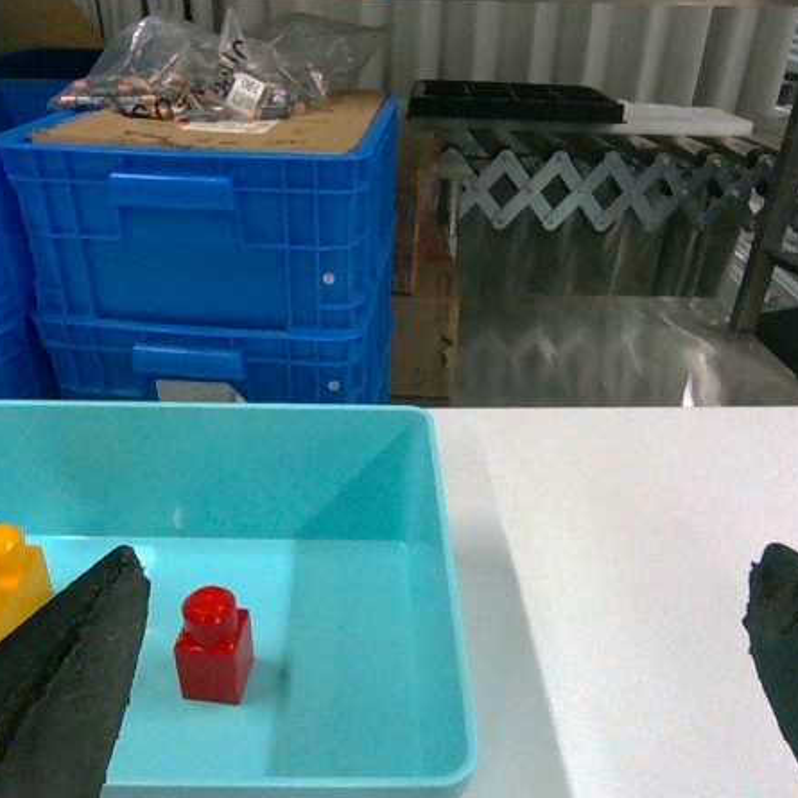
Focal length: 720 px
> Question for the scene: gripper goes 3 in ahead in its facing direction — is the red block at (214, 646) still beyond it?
yes
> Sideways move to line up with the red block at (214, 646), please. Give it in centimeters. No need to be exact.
Roughly 9 cm left.
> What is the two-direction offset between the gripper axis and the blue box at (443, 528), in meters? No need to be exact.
Move 0.02 m right and 0.16 m down.
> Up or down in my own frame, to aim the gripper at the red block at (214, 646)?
Shift down.
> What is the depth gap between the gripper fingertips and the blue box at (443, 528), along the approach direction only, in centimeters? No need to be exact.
18 cm along the approach axis.
